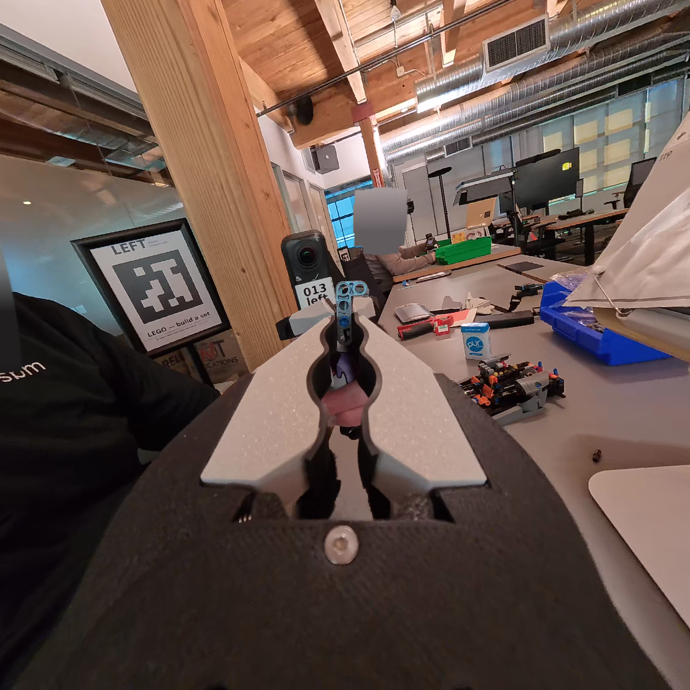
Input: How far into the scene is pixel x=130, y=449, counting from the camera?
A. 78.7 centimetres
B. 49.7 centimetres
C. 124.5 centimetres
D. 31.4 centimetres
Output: D. 31.4 centimetres
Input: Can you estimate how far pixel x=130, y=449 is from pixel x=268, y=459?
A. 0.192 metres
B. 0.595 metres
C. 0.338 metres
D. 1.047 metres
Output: C. 0.338 metres
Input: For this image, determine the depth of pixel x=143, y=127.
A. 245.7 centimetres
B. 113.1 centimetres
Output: A. 245.7 centimetres
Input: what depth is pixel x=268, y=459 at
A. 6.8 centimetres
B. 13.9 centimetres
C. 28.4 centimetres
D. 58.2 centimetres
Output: A. 6.8 centimetres
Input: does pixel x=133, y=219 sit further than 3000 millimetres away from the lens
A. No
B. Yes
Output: A. No
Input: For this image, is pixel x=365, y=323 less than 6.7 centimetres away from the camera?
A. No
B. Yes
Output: A. No
